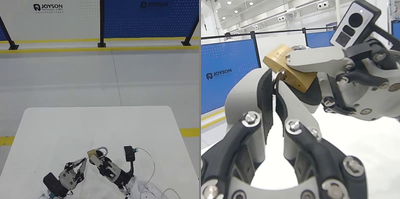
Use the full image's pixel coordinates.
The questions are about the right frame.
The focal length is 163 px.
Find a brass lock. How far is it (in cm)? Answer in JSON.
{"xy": [277, 59], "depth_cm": 14.6}
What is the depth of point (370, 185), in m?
0.295
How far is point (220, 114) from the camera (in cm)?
231.7
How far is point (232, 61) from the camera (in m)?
2.424
